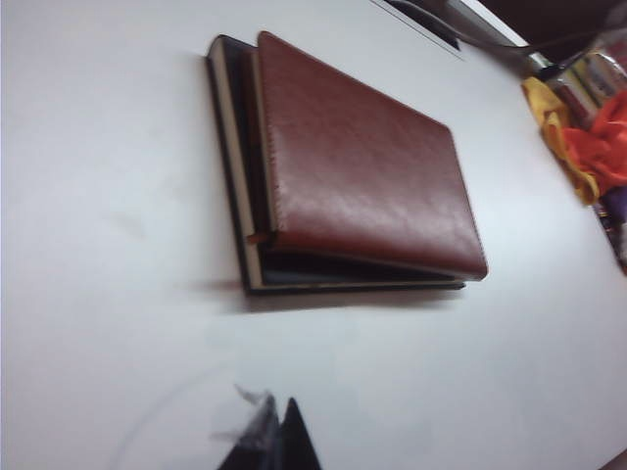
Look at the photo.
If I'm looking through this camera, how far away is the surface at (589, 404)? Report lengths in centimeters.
51.3

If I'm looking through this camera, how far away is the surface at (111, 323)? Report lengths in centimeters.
20.7

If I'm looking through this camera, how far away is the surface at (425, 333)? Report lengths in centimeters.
36.1

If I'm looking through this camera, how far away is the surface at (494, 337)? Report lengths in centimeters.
42.8

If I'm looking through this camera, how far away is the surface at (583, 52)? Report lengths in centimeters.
80.6

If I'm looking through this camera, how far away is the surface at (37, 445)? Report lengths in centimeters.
17.4

